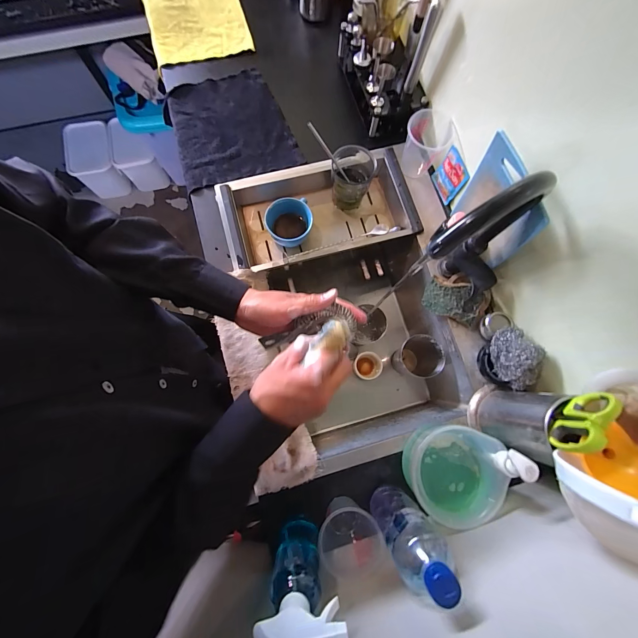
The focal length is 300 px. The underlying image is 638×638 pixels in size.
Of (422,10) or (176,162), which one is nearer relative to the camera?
(422,10)

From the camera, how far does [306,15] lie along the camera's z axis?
721mm

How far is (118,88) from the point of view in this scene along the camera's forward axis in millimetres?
1185

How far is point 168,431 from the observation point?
12.11 inches

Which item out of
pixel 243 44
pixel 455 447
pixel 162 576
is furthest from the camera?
pixel 243 44

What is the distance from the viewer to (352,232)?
66.3 centimetres

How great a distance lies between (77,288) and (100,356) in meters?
0.065

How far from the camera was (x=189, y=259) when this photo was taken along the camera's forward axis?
14.91 inches

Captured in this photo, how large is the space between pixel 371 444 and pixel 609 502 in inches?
12.63

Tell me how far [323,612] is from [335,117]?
951mm

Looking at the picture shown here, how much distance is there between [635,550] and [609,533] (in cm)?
2.0

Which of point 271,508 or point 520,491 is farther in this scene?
point 271,508

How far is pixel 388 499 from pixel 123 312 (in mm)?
462

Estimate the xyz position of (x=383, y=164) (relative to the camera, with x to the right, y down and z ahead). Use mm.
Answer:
(142, -341, 664)

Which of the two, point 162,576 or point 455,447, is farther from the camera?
point 455,447

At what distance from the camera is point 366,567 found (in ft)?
1.400

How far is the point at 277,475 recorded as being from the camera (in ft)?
1.685

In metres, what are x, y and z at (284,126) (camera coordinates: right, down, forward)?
(-0.075, -0.422, 0.660)

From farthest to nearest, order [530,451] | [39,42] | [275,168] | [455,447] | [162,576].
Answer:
1. [39,42]
2. [275,168]
3. [455,447]
4. [530,451]
5. [162,576]

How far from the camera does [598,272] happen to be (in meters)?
0.381

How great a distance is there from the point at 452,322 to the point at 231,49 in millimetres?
793

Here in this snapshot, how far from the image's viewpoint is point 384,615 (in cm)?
34.0

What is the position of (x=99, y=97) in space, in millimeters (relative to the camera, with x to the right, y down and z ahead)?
(-1232, -1242, 1692)
